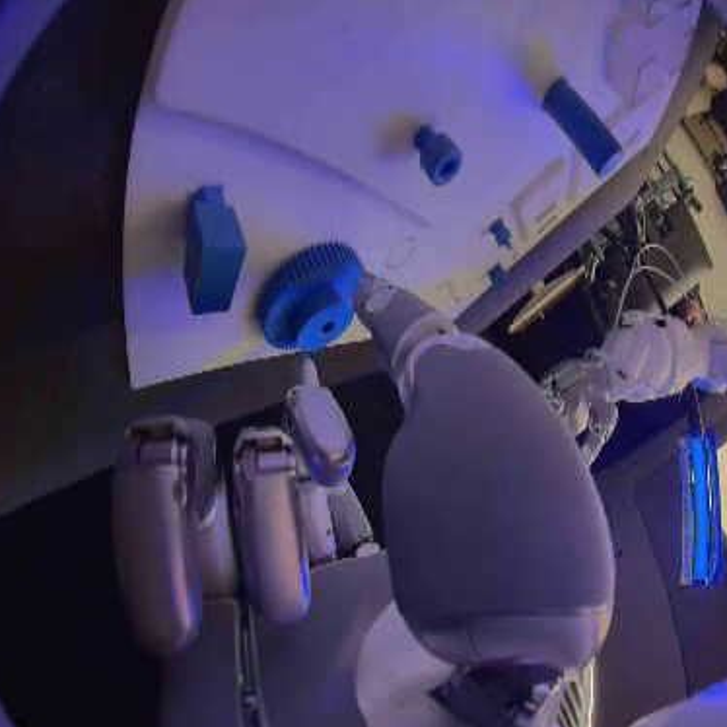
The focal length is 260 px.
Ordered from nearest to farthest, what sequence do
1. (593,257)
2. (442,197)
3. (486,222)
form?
(442,197) < (486,222) < (593,257)

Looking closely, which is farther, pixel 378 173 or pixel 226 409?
pixel 226 409

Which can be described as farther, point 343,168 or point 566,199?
point 566,199

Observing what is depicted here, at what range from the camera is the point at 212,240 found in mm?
57

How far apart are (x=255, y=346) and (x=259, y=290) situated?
0.142 ft

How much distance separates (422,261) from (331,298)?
0.097 m

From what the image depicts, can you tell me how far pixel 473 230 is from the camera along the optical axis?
190 mm

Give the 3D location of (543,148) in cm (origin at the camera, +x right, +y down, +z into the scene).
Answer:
(11.4, -11.8, 13.0)

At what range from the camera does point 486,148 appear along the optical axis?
107mm

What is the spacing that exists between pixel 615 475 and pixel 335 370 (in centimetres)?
296.2

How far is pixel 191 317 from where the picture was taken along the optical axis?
0.349 feet

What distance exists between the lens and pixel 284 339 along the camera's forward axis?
136 mm

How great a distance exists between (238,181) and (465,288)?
0.281 metres

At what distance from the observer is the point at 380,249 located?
0.500ft

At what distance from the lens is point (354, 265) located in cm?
13.1

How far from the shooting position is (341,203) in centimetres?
10.8

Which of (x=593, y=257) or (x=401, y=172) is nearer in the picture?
(x=401, y=172)

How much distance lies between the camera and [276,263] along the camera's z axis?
4.52 inches

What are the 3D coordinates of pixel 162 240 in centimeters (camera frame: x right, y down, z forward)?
(-6.6, -3.4, 7.1)

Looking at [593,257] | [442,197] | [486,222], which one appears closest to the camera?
[442,197]

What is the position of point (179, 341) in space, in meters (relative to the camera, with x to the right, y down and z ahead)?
(-0.089, -0.011, 0.112)

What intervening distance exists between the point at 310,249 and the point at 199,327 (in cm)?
6.1
